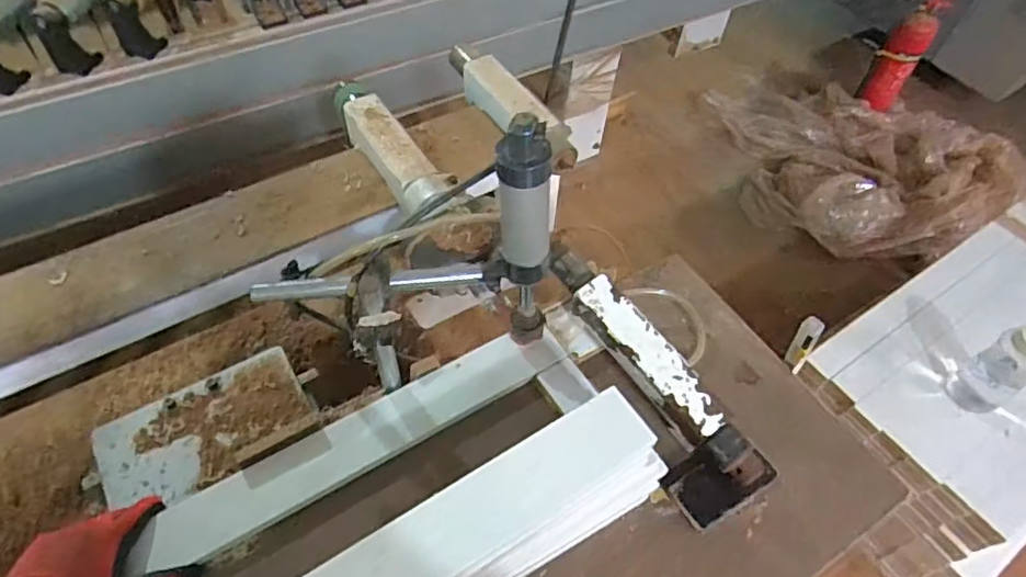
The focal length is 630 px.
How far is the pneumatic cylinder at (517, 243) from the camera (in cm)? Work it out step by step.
Endpoints: (530, 113), (512, 338)
Real span ~ 21.7 cm
Span in the image = sqrt((530 - 512)**2 + (338 - 113)**2) = 226 px
Depth = focal length * real span / span in the image = 630 * 21.7 / 226 = 60.5 cm
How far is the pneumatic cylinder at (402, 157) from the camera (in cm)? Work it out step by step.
Endpoints: (341, 82), (429, 200)
Real span ~ 21.3 cm
Span in the image = sqrt((429 - 341)**2 + (200 - 82)**2) = 147 px
Depth = focal length * real span / span in the image = 630 * 21.3 / 147 = 91.3 cm
